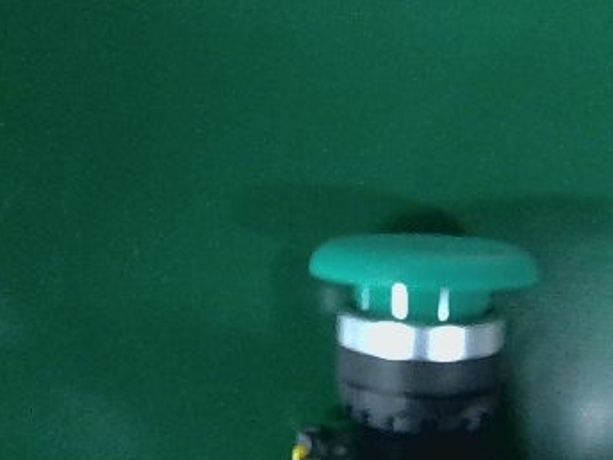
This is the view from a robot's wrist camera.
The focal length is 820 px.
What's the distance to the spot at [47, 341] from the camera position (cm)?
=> 15.9 cm from the camera.
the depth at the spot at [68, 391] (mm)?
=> I'd say 160 mm.
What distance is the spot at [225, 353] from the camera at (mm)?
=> Depth: 159 mm.
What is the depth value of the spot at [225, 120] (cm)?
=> It's 15.5 cm away.
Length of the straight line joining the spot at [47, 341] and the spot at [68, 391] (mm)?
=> About 10 mm.
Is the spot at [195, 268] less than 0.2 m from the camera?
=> Yes
